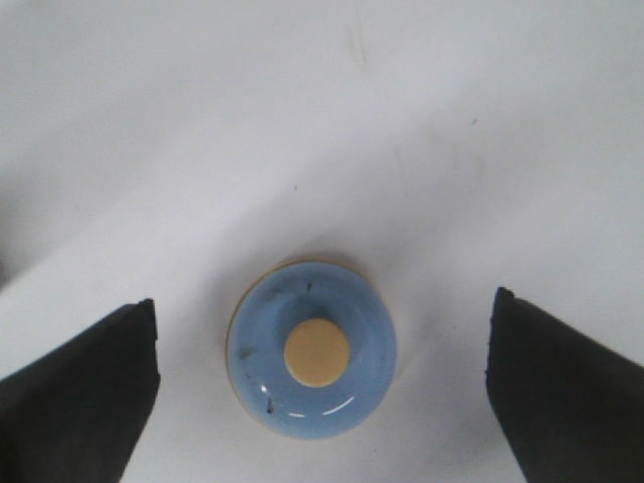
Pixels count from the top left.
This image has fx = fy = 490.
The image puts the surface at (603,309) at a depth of 205 millimeters.
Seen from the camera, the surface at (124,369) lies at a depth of 92 millimeters.
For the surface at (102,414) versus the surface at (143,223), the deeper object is the surface at (143,223).
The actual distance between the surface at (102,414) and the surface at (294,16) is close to 181 millimeters.
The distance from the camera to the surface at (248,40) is 208 millimeters.
